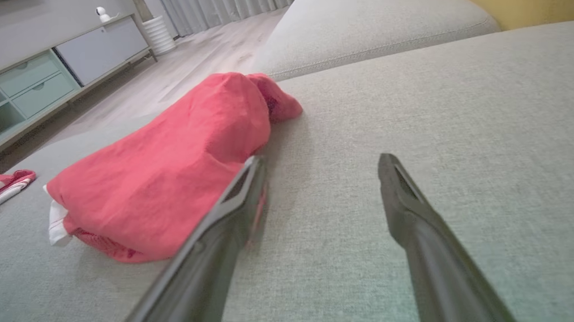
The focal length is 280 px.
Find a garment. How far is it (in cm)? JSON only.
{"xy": [181, 164], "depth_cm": 17.8}
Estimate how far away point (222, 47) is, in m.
2.522
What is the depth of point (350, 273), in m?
0.158
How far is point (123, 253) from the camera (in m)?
0.205
